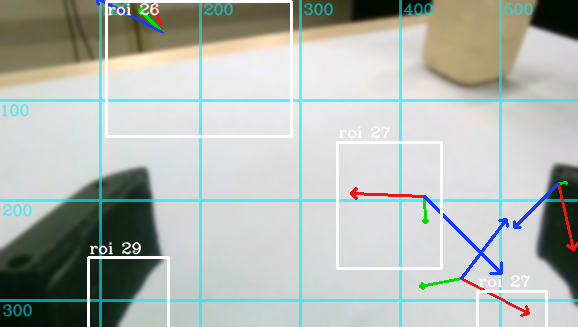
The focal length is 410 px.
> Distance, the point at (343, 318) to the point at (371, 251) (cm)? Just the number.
4.8
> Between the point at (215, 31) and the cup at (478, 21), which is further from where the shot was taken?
point at (215, 31)
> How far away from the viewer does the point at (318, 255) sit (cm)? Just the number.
22.8
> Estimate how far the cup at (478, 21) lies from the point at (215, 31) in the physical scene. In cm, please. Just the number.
136.3
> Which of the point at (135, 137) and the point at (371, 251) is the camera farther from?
point at (135, 137)
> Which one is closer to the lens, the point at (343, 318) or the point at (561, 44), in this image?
point at (343, 318)
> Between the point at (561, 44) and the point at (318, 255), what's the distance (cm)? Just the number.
54.8
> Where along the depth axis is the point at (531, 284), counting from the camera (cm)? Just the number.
21.6
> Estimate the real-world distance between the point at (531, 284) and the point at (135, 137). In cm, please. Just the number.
27.9
